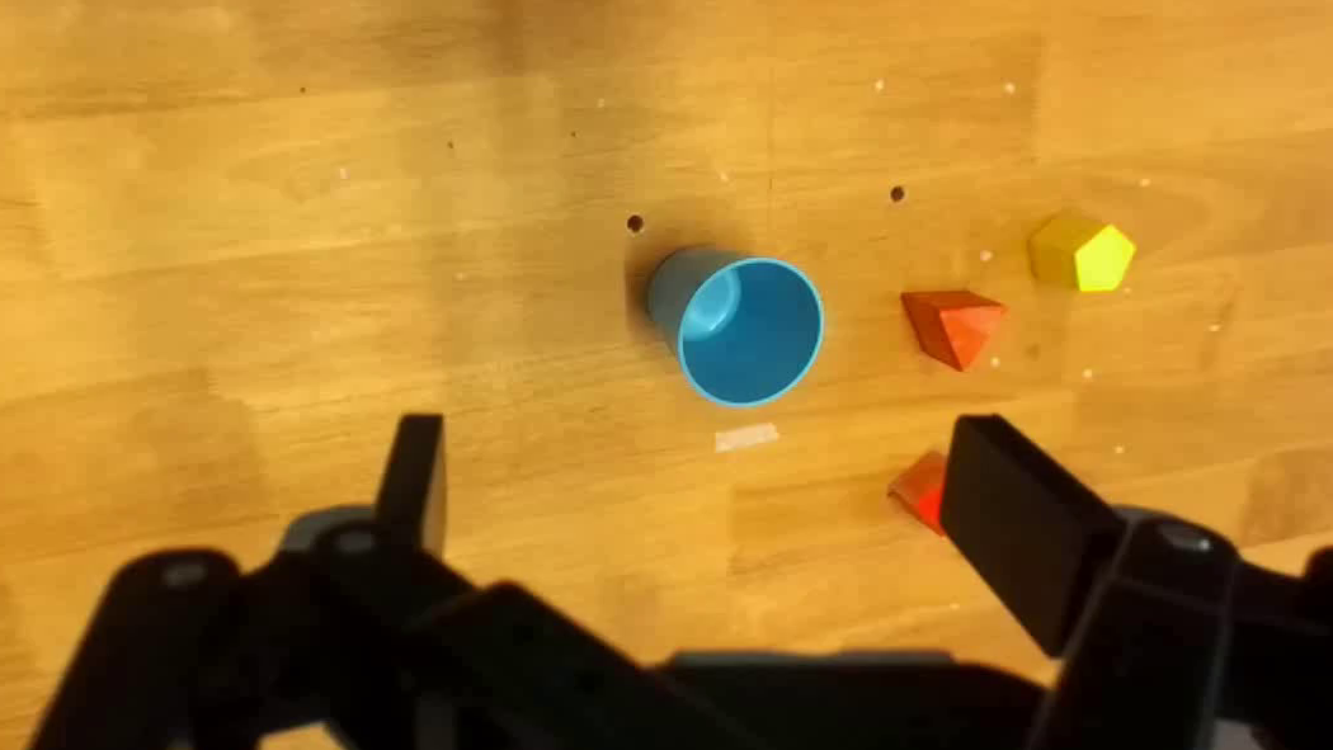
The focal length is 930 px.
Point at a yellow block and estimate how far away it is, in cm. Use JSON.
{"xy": [1082, 254], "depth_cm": 53.2}
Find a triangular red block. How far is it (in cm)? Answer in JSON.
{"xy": [955, 328], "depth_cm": 52.7}
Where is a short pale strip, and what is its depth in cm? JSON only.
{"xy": [745, 438], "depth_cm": 56.6}
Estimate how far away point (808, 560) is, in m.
0.598
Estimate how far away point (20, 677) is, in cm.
53.0
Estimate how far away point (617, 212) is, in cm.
51.1
